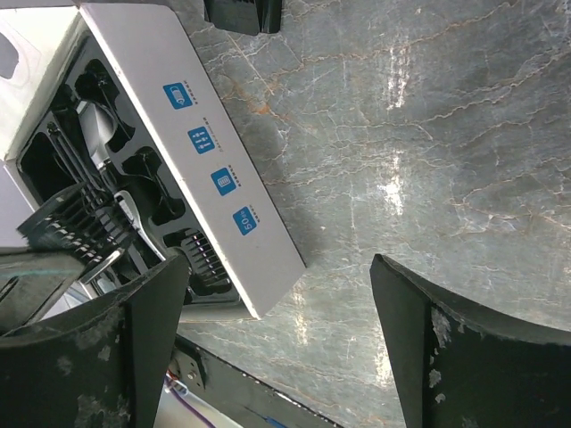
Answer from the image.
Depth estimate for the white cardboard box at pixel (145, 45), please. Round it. 8 inches
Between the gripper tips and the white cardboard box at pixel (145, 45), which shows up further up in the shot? The white cardboard box at pixel (145, 45)
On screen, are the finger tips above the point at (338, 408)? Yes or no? Yes
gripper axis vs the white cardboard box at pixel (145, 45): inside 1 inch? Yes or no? No
